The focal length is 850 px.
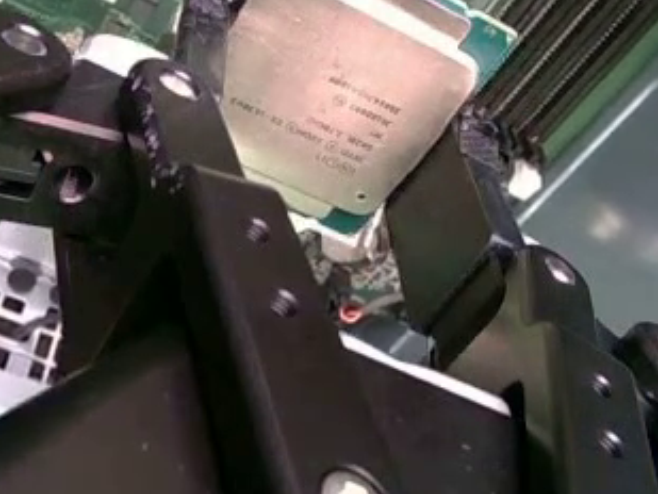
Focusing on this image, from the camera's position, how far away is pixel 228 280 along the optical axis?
0.258 feet

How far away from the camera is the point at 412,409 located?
9.0 cm

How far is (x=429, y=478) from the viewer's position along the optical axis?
0.083 metres

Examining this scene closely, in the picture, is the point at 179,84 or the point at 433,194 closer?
the point at 179,84

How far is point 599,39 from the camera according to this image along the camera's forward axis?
24.2cm

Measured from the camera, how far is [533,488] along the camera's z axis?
87 millimetres

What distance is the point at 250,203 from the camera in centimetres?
9.1

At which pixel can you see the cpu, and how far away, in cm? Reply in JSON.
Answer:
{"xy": [350, 90], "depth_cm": 14.7}

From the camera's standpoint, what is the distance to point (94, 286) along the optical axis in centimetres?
10.5

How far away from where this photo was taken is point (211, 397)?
74 millimetres

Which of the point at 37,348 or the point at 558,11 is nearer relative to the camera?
the point at 558,11

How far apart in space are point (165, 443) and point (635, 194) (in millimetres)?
198

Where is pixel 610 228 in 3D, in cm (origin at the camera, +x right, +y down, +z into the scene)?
(7.8, -0.6, 24.2)

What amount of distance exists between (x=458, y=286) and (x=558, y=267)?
15 millimetres

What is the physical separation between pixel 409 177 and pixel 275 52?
3.6cm

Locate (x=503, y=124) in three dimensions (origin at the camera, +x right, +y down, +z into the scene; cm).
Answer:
(5.2, -3.7, 25.4)
